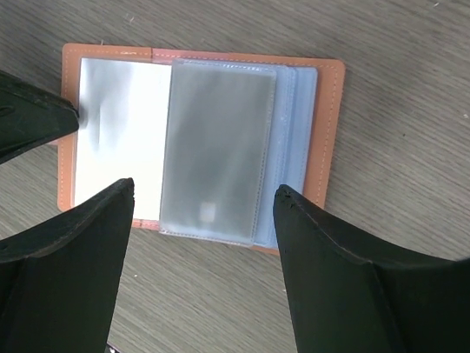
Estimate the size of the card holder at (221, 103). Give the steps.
Actual size ≈ 9.6 cm
Opposite edges: (206, 239), (225, 63)
Size in the image = √((225 − 206)² + (239 − 63)²) = 177 px
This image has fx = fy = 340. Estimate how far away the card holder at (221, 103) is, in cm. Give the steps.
Distance = focal length × actual size ÷ size in the image = 340 × 9.6 ÷ 177 = 18.4 cm
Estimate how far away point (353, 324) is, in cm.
6.9
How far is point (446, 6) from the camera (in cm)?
15.2
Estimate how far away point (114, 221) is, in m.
0.120
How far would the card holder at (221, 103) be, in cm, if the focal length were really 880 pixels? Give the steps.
Distance = focal length × actual size ÷ size in the image = 880 × 9.6 ÷ 177 = 47.7 cm
